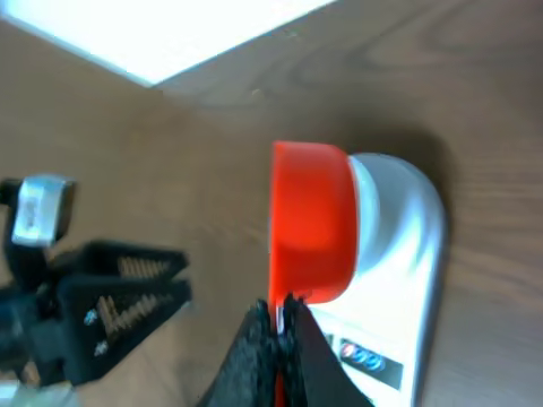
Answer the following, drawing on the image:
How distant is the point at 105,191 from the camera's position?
3.111 feet

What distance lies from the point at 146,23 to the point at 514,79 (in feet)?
2.06

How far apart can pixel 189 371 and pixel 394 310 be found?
14.10 inches

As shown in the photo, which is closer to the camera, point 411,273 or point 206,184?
point 411,273

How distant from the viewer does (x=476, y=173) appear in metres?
0.31

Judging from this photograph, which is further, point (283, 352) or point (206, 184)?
point (206, 184)

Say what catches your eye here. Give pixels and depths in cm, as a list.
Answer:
- scoop [308, 221]: 10.5 cm
- scale [406, 317]: 30.0 cm

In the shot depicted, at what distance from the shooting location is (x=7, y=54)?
0.79m

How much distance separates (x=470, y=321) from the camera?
28.5 cm

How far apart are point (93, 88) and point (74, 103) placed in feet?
0.20

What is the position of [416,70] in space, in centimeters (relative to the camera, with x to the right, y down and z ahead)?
(15.0, -13.7, 37.8)

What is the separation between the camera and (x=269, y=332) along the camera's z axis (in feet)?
0.27

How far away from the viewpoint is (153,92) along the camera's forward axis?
0.97m

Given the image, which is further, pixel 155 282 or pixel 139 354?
pixel 139 354

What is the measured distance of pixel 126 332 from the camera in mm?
235

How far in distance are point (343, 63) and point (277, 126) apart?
12.4 cm

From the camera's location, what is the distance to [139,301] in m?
0.24

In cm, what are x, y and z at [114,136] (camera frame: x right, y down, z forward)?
(-40.9, -17.6, 95.1)
